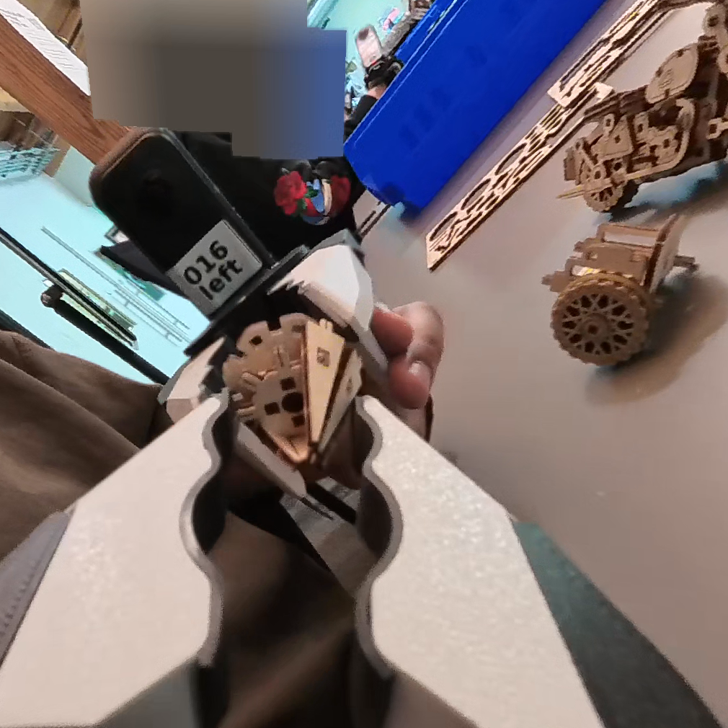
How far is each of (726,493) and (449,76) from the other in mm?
570

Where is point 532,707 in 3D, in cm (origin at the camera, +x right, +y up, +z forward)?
(1.9, -3.9, 6.3)

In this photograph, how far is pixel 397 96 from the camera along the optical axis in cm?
63.5

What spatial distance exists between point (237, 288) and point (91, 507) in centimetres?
20.9

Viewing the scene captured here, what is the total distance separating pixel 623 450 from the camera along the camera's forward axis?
20.0 cm

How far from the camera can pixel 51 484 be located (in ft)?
0.970

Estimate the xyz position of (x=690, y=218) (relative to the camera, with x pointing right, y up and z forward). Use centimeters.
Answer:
(12.9, 5.4, 26.8)

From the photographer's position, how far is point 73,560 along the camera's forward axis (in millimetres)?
76

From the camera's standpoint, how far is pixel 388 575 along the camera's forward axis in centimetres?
8.0

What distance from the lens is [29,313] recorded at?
3.852 metres

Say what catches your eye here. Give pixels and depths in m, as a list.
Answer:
- blue bin (501, 42): 0.640 m
- small wheeled sub-assembly (605, 297): 0.225 m
- wooden motorcycle model (711, 109): 0.261 m

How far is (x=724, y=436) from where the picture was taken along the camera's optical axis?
0.175 m

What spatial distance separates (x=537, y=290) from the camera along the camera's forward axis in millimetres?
332
